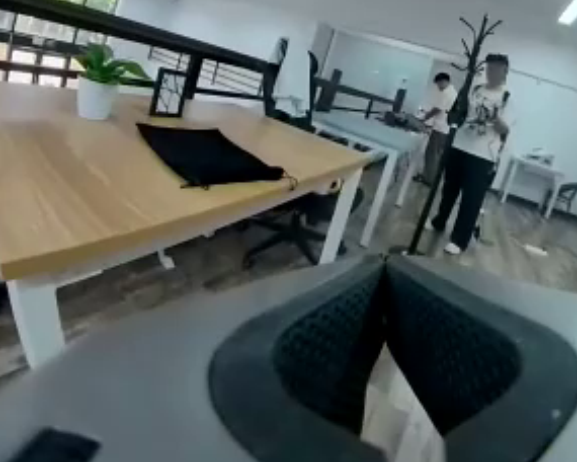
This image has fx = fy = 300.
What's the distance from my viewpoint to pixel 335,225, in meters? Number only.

1.36

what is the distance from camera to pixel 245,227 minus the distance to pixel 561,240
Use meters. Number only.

-0.83

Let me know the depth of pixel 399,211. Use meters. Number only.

2.85

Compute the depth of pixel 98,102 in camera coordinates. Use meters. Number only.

0.69

